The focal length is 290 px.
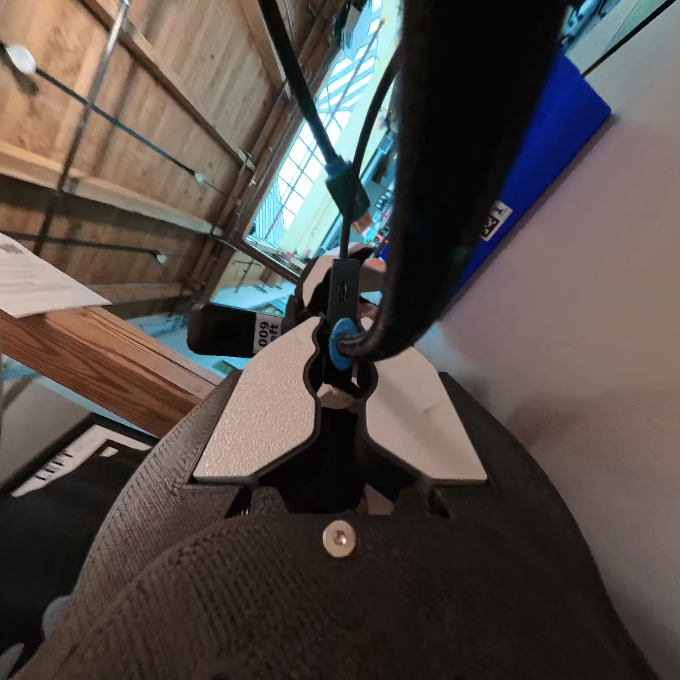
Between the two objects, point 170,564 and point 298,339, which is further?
point 298,339

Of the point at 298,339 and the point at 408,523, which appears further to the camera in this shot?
the point at 298,339

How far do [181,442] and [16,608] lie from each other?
0.320 metres

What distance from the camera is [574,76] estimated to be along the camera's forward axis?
0.884ft

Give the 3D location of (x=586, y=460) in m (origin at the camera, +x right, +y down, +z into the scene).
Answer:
(0.111, 0.054, 0.129)

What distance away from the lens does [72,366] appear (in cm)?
76.8

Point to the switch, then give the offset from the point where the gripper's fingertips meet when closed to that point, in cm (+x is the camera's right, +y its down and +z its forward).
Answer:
(344,290), offset (0.2, -1.5, -1.1)

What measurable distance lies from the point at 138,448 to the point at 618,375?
2.892 feet

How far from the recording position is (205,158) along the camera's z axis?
4.065 meters

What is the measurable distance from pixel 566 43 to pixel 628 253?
6002 mm

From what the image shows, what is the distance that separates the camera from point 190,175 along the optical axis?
13.154 ft

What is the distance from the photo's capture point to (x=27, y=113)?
2.071 metres

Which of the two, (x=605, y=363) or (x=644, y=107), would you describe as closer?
(x=605, y=363)

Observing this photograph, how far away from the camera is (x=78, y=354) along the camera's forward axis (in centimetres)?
75.9

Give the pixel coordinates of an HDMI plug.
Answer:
[340,347]

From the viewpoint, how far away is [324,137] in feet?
0.417

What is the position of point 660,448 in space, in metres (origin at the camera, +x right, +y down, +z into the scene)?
(0.122, 0.041, 0.108)

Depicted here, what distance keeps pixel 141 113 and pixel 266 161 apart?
234.5cm

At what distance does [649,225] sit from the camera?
0.169 m
